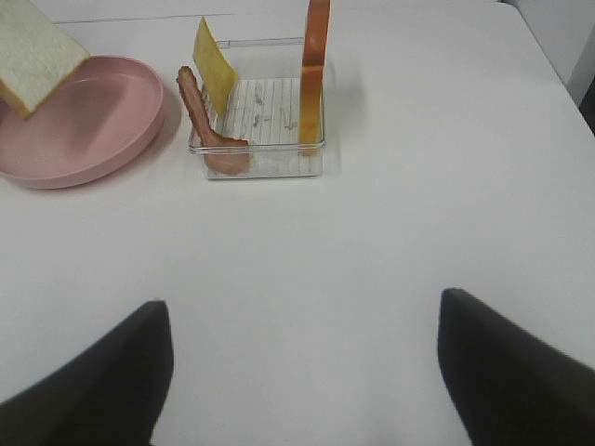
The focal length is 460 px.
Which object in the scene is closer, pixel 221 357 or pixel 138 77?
pixel 221 357

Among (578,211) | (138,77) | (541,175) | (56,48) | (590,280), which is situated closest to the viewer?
(590,280)

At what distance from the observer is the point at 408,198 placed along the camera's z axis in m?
0.450

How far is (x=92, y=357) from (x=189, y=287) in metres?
0.320

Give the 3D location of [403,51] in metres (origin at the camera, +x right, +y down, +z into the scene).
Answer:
(0.137, -0.201, 0.607)

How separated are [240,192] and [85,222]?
15.2cm

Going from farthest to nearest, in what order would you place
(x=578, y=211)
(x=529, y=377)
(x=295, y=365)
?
(x=578, y=211)
(x=295, y=365)
(x=529, y=377)

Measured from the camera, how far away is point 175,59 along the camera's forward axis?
24.68 inches

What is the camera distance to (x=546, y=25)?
581 mm

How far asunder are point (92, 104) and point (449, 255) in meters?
0.443

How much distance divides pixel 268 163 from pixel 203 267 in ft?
0.400

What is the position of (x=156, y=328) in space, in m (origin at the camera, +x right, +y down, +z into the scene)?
(-0.032, 0.028, 0.107)

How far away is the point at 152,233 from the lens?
442 millimetres

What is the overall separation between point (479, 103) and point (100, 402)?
0.534m

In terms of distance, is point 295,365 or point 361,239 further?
point 361,239

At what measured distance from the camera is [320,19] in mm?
412

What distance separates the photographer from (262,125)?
1.742ft

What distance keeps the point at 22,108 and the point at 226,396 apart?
341mm

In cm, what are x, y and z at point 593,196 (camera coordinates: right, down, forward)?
(27.6, -0.9, 43.7)

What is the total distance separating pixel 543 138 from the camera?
489 mm

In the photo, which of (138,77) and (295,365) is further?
(138,77)

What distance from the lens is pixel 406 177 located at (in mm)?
468

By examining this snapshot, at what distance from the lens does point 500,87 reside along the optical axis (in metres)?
0.547
